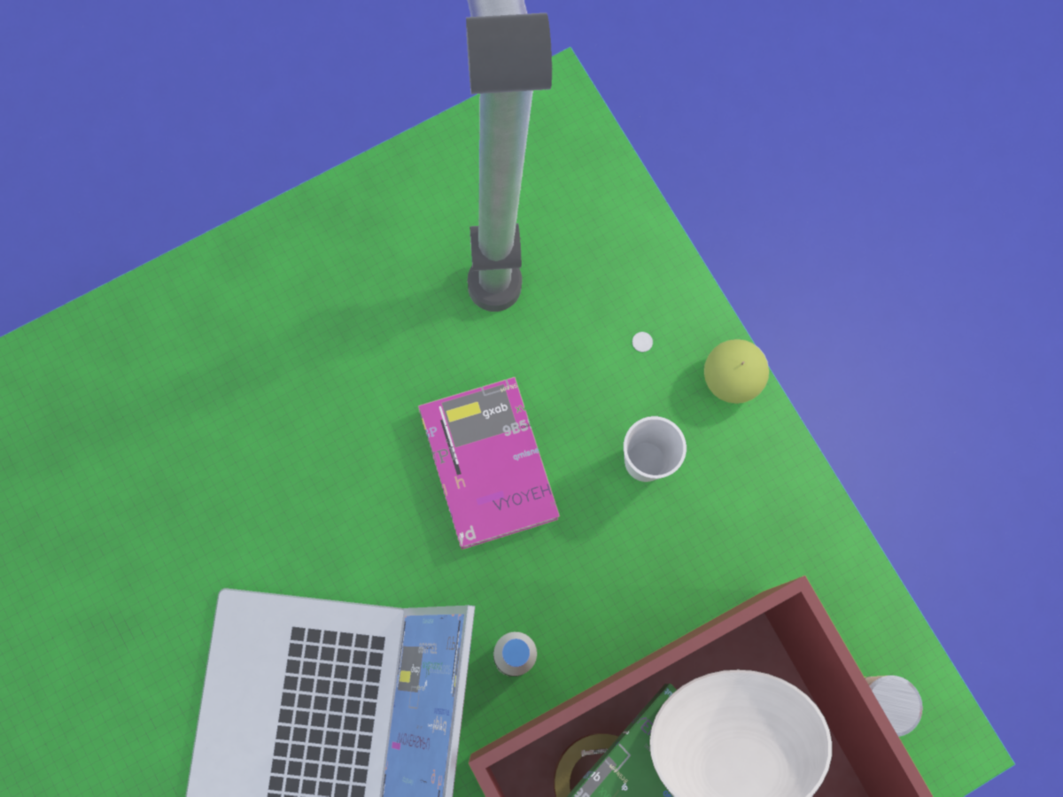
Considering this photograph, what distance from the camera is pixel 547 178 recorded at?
1.72 metres

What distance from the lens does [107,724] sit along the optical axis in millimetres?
1557

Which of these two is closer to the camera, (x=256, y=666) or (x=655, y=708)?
(x=655, y=708)

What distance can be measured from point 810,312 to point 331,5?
1.18 meters

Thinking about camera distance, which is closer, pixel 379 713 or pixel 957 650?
pixel 379 713

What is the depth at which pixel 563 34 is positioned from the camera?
279.1 centimetres

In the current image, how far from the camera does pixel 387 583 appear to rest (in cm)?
160.4

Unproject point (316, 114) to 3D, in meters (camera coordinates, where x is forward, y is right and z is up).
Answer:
(2.733, -0.440, 0.582)

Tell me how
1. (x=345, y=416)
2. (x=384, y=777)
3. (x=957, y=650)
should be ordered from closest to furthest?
(x=384, y=777) → (x=345, y=416) → (x=957, y=650)

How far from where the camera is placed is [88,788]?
5.056 feet

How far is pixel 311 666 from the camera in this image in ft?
5.14

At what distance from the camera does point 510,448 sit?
5.293ft

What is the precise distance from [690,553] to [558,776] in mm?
318

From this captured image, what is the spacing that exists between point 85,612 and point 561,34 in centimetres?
168.4

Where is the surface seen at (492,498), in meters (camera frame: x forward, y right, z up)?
(1.599, -0.046, -0.120)

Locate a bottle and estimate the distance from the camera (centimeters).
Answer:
(515, 653), 145.7 centimeters

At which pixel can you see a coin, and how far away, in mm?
[642,342], 1678 mm

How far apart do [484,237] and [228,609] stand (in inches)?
21.44

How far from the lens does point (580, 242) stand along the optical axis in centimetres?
170.6
